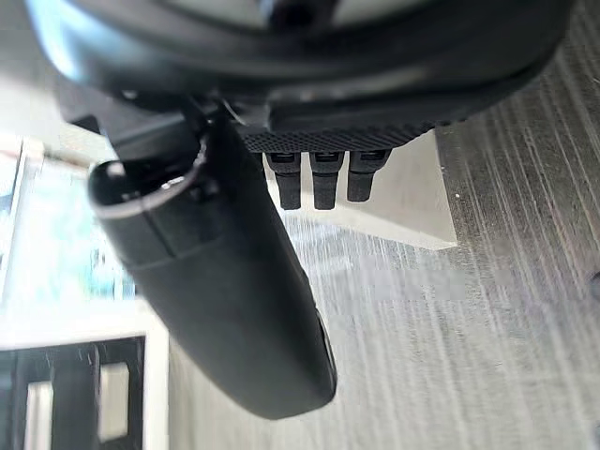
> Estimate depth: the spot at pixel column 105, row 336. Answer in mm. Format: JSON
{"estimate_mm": 1349}
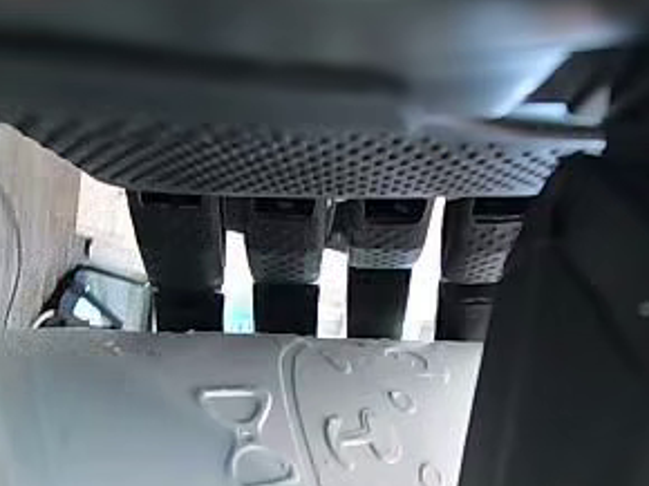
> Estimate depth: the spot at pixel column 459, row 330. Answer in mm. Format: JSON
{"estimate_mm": 139}
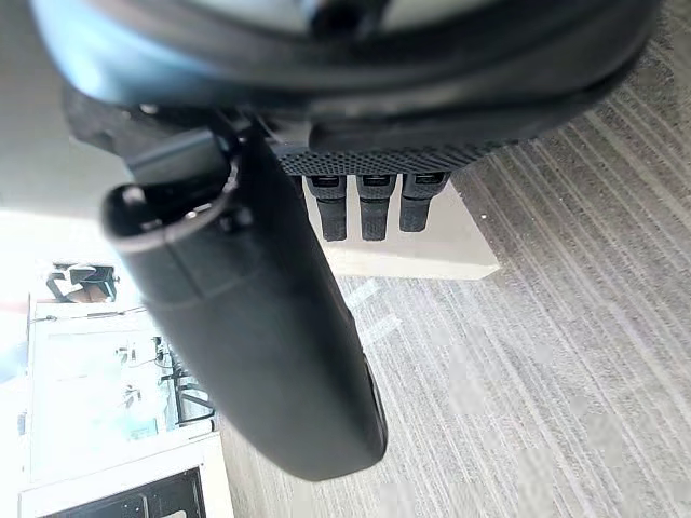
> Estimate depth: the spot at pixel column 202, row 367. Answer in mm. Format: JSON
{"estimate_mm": 51}
